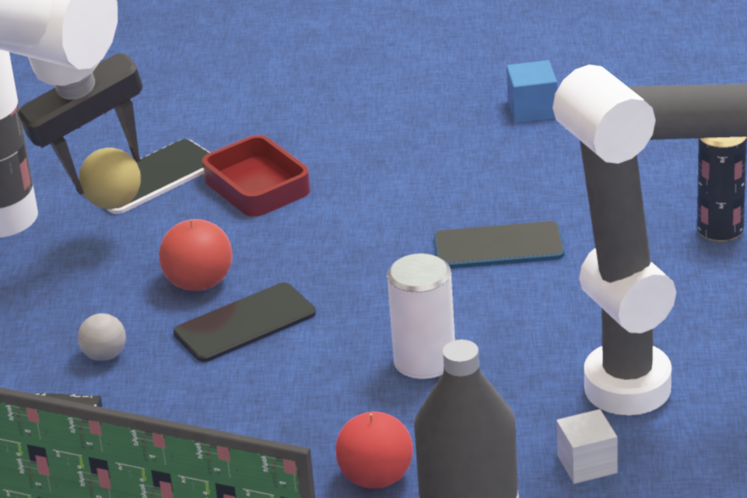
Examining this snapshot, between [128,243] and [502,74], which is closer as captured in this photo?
[128,243]

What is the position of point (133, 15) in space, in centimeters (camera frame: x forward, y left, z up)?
(310.1, 32.8, 31.9)

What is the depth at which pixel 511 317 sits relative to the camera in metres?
2.476

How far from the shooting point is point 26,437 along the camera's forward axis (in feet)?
5.862

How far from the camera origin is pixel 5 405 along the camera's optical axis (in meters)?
1.774

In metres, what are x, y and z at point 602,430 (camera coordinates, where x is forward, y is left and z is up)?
(2.236, -0.226, -0.179)

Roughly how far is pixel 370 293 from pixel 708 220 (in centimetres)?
38.9

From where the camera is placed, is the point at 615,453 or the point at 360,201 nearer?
the point at 615,453

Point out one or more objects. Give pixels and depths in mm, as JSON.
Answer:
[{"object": "can", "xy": [420, 314], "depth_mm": 2343}, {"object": "block", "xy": [587, 446], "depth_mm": 2222}]

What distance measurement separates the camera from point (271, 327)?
8.128ft

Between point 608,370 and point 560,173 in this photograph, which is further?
point 560,173

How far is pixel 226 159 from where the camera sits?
2753 millimetres

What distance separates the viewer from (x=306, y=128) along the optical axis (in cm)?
282.9

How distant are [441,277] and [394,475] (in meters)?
0.227

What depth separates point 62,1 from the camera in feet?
7.666

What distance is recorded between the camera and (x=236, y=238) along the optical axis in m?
2.638

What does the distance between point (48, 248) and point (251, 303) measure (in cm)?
28.3

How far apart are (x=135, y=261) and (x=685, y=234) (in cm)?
63.1
